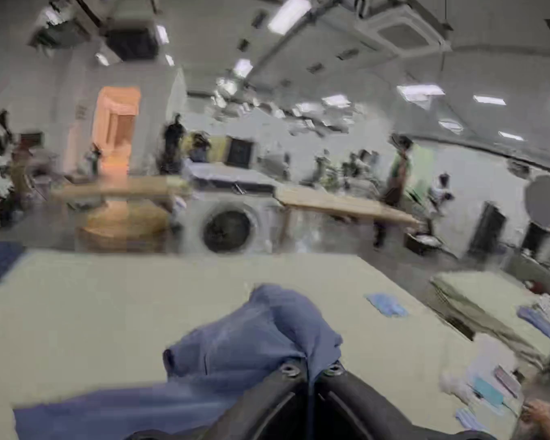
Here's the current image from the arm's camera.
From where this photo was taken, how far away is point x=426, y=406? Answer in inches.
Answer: around 13.0 inches
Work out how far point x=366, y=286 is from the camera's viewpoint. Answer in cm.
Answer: around 86.1 centimetres
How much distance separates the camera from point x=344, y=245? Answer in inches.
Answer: around 117.4 inches
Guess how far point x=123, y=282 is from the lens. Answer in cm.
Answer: around 60.9 centimetres
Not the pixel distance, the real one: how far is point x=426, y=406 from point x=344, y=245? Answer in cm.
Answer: around 271.9 centimetres
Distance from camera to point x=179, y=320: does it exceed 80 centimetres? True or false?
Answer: false
